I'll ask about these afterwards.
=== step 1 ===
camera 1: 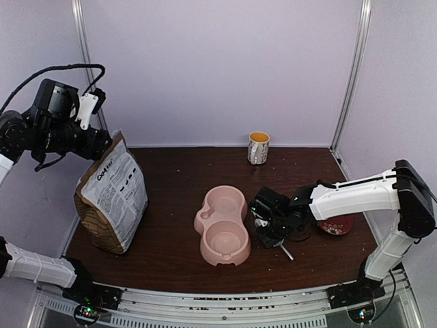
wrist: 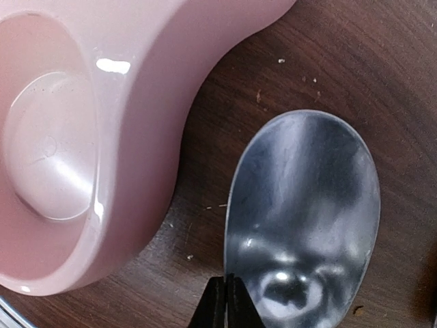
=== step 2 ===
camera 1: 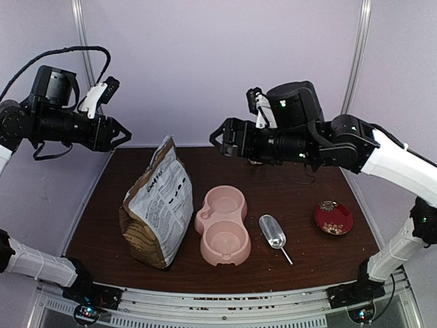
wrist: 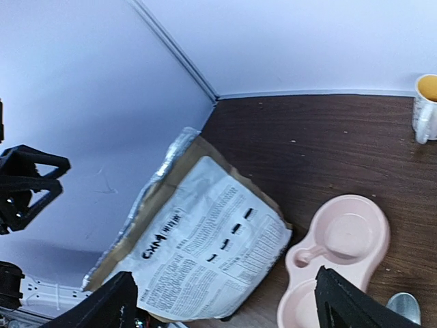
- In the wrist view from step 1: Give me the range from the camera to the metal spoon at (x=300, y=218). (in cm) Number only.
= 11.3
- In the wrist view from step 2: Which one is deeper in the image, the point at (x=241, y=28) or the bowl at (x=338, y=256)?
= point at (x=241, y=28)
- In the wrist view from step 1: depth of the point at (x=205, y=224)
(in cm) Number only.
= 11.9
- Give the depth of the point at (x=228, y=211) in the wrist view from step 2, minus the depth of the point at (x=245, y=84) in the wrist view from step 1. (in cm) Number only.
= 19.8
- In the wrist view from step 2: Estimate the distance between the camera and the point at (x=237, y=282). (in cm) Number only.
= 34.5
